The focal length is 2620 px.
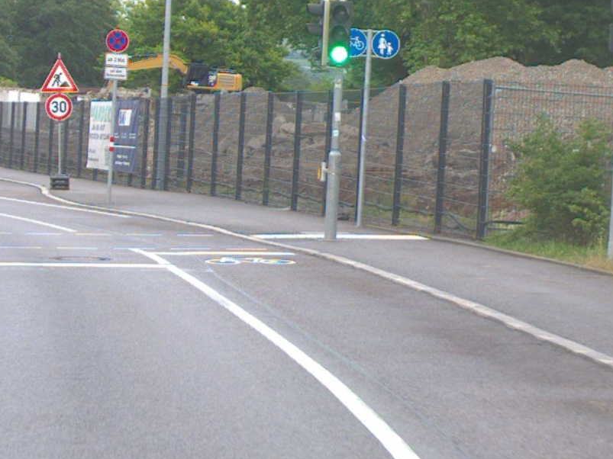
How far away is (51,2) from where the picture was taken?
57.4 meters

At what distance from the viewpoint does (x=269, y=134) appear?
166 ft

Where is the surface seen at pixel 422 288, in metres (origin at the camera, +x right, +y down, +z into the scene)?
(1.07, 0.54, 24.28)

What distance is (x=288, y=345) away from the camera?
60.9 ft

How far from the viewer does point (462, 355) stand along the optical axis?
58.0 ft

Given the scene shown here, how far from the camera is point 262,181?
167ft

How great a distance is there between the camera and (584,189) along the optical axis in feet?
105

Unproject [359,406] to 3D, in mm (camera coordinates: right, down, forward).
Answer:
(287, 967, 14394)

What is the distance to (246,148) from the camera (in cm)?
5259

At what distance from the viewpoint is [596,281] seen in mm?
25337

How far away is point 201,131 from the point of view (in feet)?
187

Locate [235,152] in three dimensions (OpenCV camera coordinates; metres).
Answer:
(-1.45, -1.58, 53.41)
